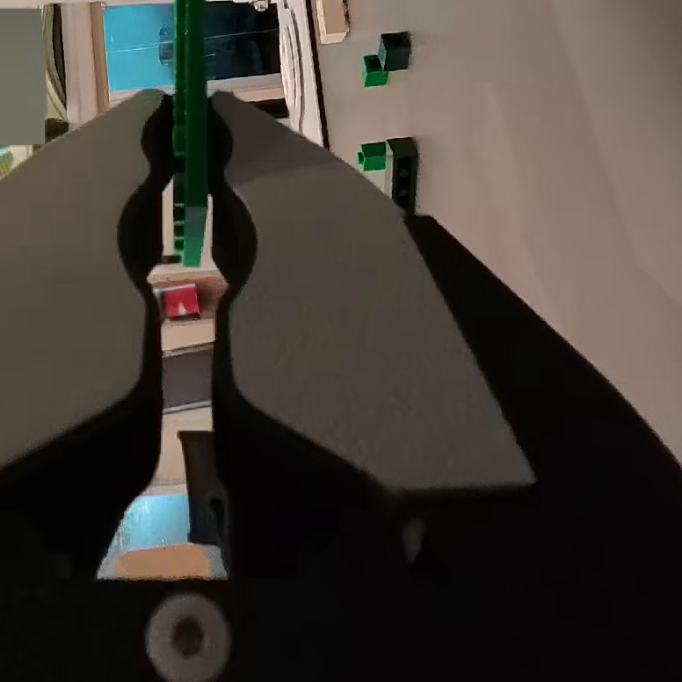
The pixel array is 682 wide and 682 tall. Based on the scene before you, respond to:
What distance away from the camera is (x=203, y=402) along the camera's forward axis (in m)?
2.937

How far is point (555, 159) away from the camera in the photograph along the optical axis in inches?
5.61

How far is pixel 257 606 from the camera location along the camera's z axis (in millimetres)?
59

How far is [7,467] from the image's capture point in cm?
6.5

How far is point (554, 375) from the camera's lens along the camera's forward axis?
0.276ft

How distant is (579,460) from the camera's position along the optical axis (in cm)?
7.8

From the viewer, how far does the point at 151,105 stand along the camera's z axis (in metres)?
0.109

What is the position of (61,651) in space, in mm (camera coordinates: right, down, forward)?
(-20, 21, 53)

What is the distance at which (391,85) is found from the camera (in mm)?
254

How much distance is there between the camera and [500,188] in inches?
6.74
